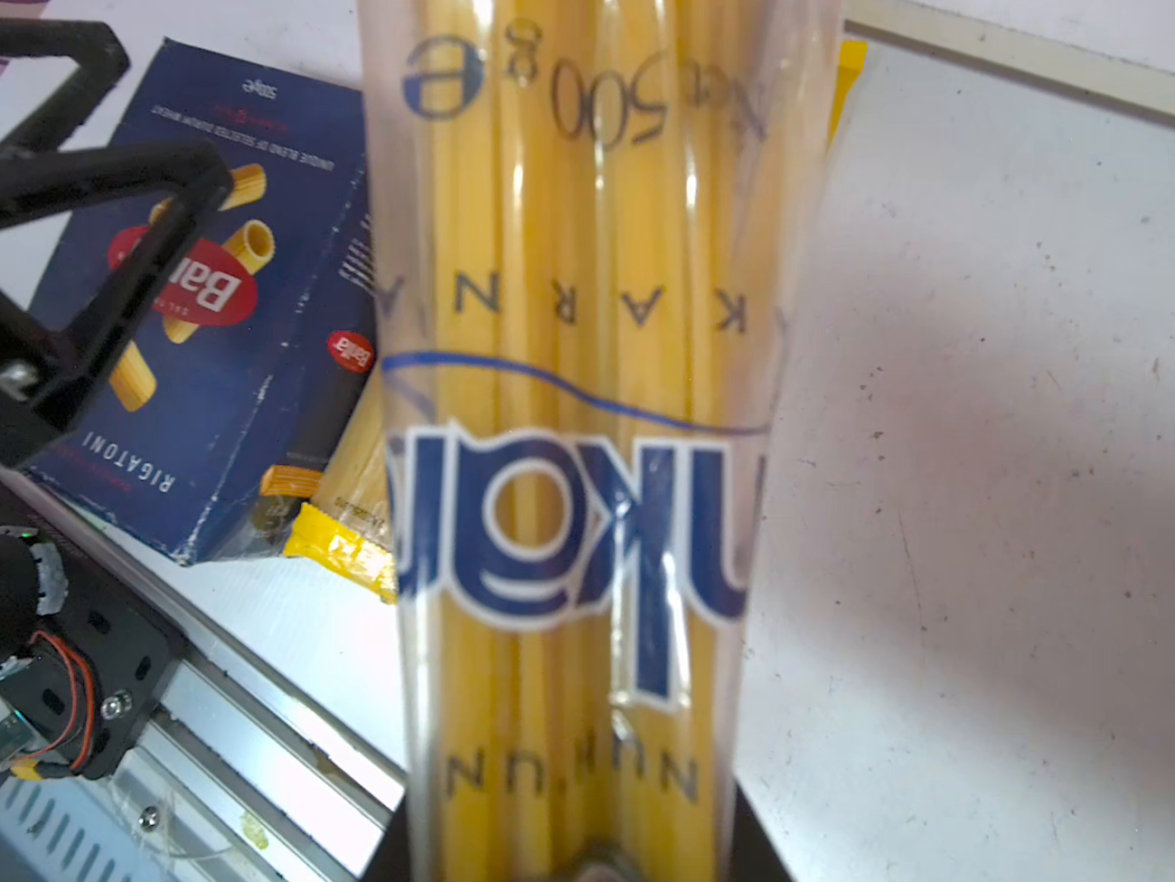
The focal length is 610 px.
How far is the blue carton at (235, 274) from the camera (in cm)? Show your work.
Physical size ≈ 20.1 cm
Edges: (165, 554), (287, 73)
Size in pixels = √((287 - 165)² + (554 - 73)²) = 496 px
Depth = focal length · physical size / size in pixels = 610 · 20.1 / 496 = 24.7 cm
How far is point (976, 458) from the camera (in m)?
0.257
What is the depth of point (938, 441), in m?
0.261
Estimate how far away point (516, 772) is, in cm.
5.4
